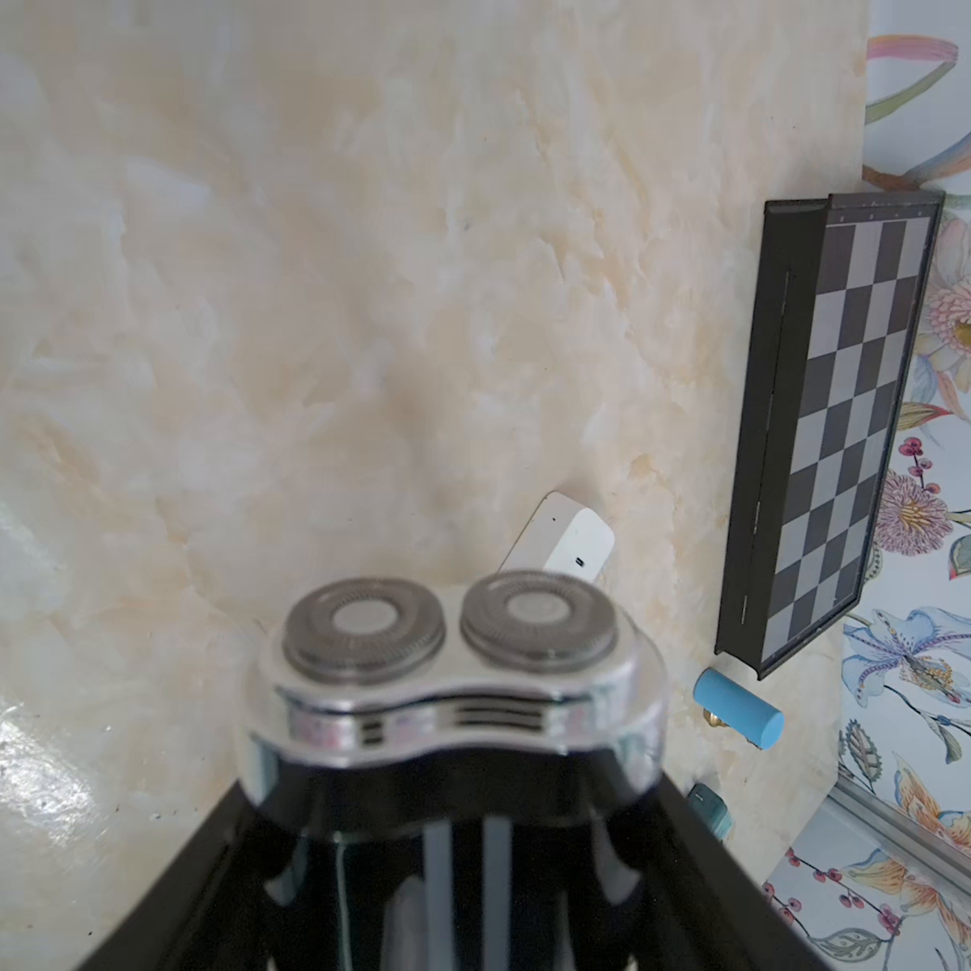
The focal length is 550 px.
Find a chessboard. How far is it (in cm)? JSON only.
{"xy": [844, 248], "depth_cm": 32.5}
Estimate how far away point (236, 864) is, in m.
0.061
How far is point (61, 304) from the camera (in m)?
0.163
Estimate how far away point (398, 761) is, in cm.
5.8
